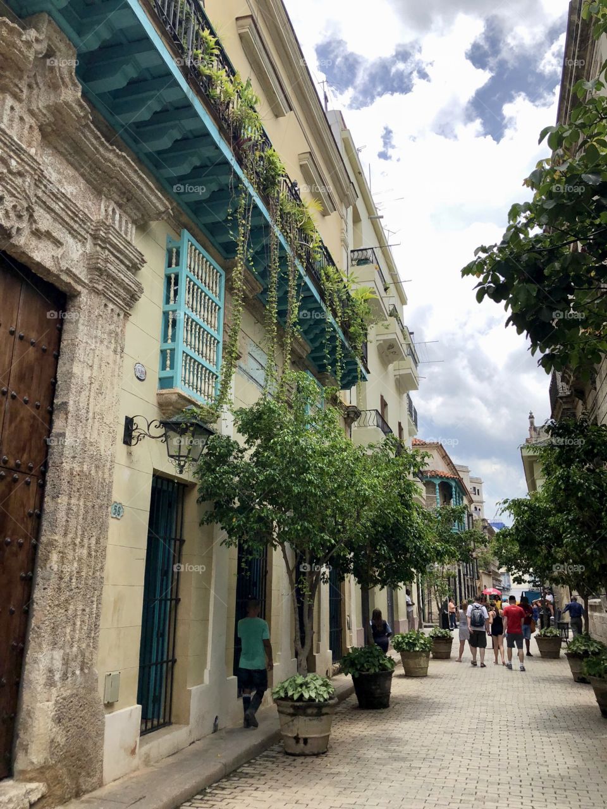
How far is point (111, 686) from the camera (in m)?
5.508
